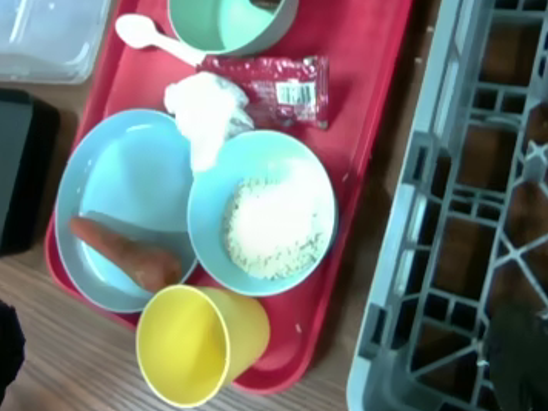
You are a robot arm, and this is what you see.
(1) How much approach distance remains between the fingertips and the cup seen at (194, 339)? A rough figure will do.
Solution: Close to 21 centimeters.
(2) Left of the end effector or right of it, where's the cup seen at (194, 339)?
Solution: I'd say left.
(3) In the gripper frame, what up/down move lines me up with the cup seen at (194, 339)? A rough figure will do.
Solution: Shift 22 centimeters down.
